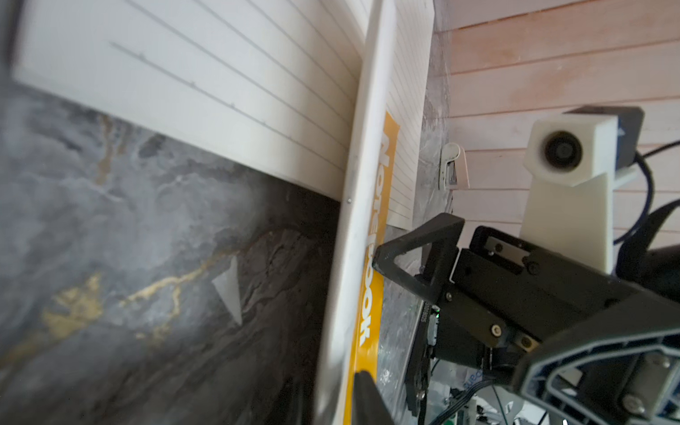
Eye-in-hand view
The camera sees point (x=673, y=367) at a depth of one hundred twenty-five millimetres.
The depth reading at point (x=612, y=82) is four hundred sixty-four millimetres.
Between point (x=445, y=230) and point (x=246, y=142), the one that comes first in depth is point (x=246, y=142).
